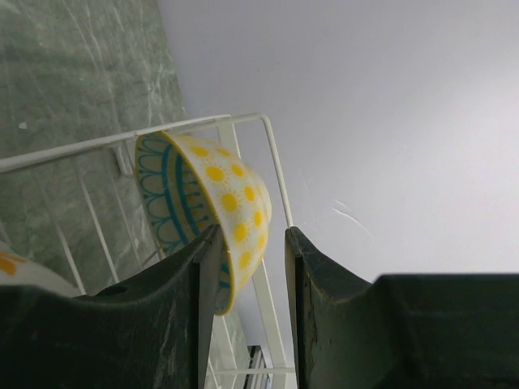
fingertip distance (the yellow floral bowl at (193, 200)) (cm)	7.3
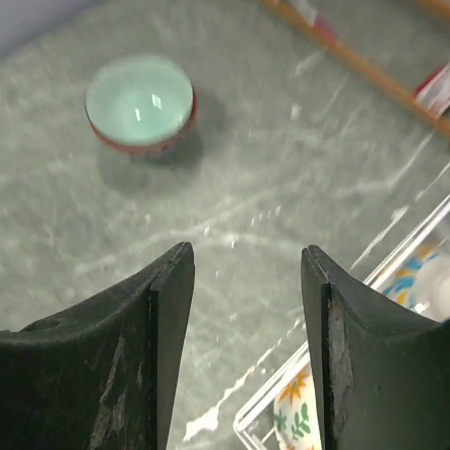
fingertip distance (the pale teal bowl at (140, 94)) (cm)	36.0
